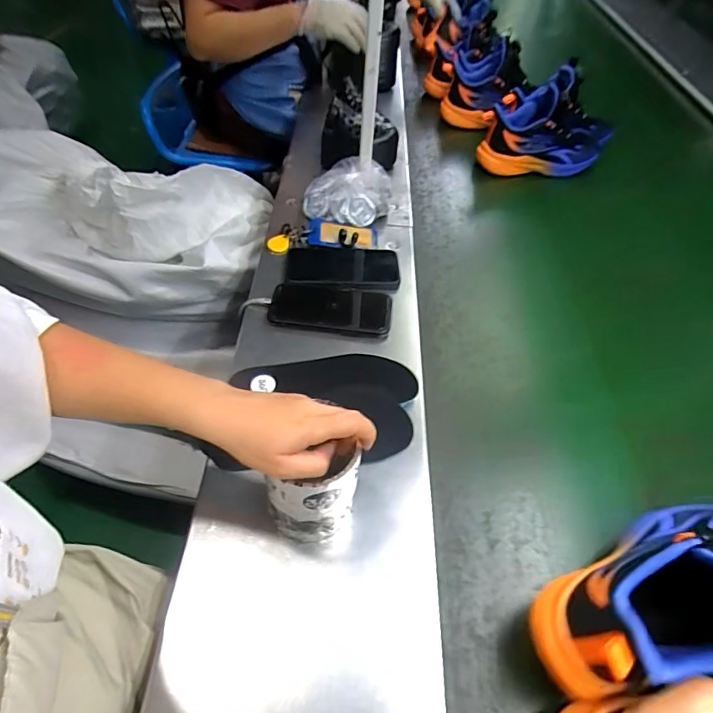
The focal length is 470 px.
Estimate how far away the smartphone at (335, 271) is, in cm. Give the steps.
Edges: (286, 261), (399, 271)
Actual size parallel to the image plane ~ 16.8 cm
Size in the image = sqrt((399 - 286)**2 + (271 - 261)**2) = 113 px
Distance from the camera = focal length * actual size / size in the image = 470 * 16.8 / 113 = 69.9 cm
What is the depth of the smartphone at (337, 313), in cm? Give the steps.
Edges: (271, 301), (391, 317)
Actual size parallel to the image plane ~ 16.4 cm
Size in the image = sqrt((391 - 271)**2 + (317 - 301)**2) = 121 px
Distance from the camera = focal length * actual size / size in the image = 470 * 16.4 / 121 = 63.7 cm
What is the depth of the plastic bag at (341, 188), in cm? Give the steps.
Edges: (304, 193), (391, 193)
Actual size parallel to the image plane ~ 14.6 cm
Size in the image = 391 - 304 = 87 px
Distance from the camera = focal length * actual size / size in the image = 470 * 14.6 / 87 = 78.9 cm
